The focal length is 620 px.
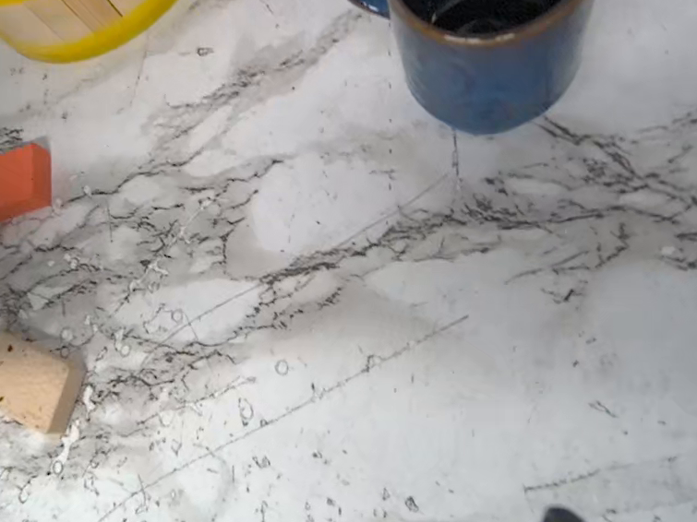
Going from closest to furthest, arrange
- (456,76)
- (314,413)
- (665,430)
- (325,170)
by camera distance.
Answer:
(456,76), (665,430), (314,413), (325,170)

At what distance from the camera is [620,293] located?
24.2cm

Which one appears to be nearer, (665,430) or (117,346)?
(665,430)

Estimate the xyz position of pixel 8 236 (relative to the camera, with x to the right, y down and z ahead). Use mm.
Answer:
(-180, -11, 302)

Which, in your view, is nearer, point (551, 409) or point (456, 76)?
point (456, 76)

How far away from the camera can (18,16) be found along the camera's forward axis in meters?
0.28

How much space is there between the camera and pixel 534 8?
0.25 meters

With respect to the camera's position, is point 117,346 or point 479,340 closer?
point 479,340

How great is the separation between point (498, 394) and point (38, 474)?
198 millimetres

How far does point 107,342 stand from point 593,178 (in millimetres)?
213

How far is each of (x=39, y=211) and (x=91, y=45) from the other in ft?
0.29

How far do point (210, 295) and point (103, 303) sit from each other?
0.06 m

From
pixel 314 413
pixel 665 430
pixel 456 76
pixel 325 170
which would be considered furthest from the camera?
pixel 325 170

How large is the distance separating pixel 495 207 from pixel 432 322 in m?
0.05

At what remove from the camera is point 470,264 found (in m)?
0.25

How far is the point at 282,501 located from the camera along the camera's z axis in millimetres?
248

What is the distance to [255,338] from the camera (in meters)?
0.26

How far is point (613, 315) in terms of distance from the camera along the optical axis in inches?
9.48

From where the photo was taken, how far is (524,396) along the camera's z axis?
24.0 cm

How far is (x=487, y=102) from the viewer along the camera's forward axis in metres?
0.22

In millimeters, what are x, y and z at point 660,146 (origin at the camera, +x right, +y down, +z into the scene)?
(111, -41, 250)

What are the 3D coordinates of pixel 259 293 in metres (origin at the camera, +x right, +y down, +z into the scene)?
(-0.040, 0.013, 0.268)

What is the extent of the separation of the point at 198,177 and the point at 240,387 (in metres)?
0.09
